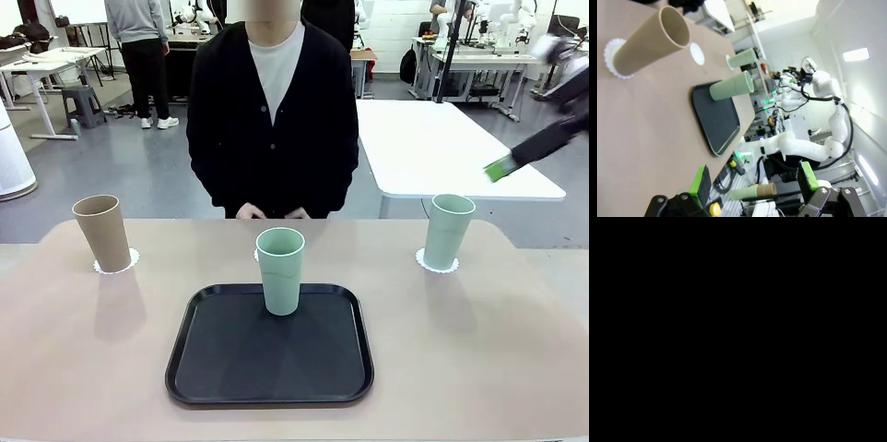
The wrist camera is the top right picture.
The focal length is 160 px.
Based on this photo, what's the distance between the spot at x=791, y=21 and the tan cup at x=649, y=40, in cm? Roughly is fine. 415cm.
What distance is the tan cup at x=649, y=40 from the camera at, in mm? 217mm.
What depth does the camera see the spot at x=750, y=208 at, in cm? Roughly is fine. 84cm.
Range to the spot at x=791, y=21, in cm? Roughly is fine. 353cm.
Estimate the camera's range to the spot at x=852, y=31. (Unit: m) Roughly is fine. 2.42m.
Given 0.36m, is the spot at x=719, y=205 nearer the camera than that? No.
